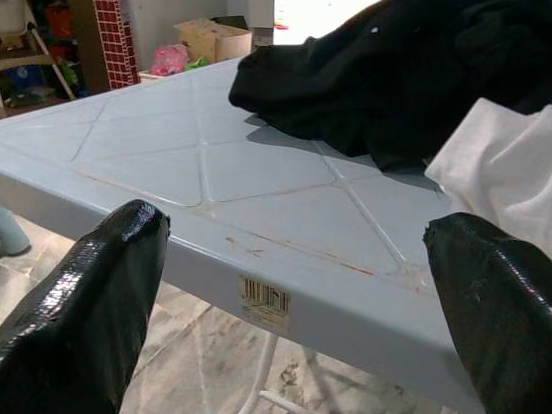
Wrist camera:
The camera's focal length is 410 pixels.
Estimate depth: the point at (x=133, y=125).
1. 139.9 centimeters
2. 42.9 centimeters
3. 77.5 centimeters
2
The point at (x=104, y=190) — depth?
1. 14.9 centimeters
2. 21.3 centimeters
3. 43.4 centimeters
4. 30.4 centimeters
4
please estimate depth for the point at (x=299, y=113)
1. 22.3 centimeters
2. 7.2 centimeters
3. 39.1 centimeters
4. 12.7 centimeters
3
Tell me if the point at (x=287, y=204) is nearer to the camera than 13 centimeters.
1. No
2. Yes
1
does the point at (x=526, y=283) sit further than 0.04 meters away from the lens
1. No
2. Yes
2
